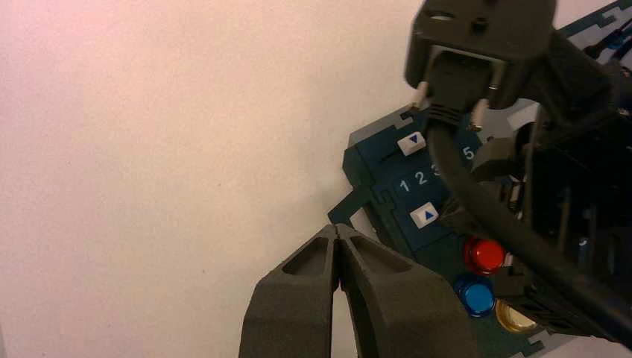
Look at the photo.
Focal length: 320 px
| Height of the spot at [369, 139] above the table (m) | 0.09 |
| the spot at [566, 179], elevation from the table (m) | 0.20 |
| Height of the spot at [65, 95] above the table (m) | 0.00 |
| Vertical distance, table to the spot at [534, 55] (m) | 0.25 |
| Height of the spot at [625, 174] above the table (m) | 0.22 |
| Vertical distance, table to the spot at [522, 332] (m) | 0.09 |
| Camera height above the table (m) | 0.35 |
